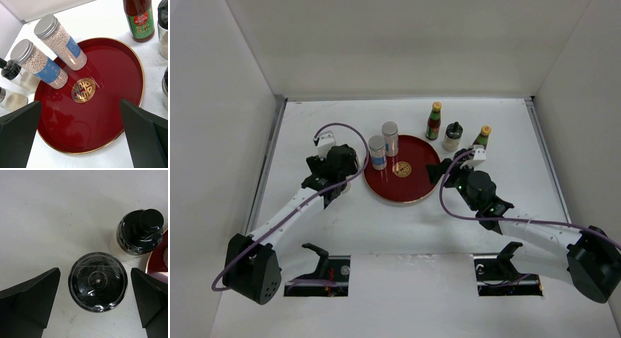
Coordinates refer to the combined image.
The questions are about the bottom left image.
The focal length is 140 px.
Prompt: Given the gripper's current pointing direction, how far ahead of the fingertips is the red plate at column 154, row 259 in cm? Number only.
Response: 8.6

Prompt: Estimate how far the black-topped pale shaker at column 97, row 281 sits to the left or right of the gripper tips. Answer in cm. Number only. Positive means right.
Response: 0.3

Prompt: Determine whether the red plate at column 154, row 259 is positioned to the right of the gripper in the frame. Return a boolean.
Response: True

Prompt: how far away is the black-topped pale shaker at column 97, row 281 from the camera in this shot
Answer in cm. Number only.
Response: 14.2

